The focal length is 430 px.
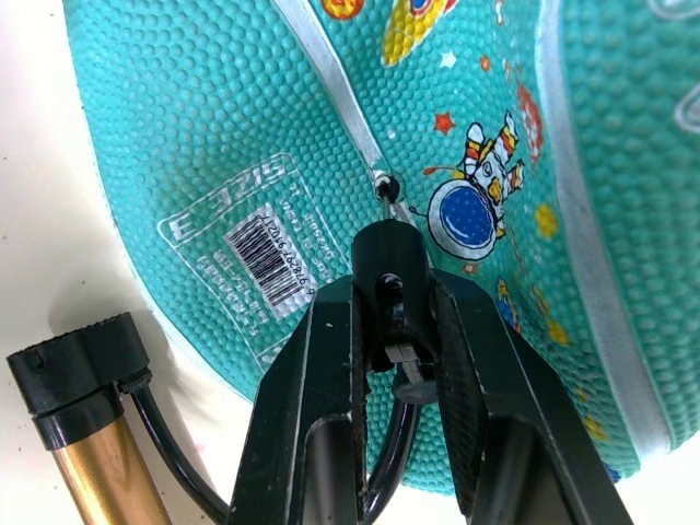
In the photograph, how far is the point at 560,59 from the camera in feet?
0.19

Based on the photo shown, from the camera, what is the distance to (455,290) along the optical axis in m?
0.08

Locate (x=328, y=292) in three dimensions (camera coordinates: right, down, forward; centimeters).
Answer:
(-0.4, 0.7, 8.6)

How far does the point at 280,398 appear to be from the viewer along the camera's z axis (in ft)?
0.21

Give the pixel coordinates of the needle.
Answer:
[387, 209]

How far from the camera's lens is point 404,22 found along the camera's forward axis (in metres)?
0.10

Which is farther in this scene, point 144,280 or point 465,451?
point 144,280

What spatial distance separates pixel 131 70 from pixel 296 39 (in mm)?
36

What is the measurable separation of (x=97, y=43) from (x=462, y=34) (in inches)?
3.18

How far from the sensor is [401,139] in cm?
11.2

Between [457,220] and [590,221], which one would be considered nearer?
[590,221]

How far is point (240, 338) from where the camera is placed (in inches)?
4.43

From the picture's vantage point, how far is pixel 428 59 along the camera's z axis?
10.5 cm

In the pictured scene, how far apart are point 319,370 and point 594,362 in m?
0.05

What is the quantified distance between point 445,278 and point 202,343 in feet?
0.21

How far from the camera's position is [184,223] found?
102mm

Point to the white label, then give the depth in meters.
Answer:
(246, 246), 0.107 meters

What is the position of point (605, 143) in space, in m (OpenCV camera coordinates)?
(0.035, -0.016, 0.058)

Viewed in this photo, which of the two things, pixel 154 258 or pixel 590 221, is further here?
pixel 154 258
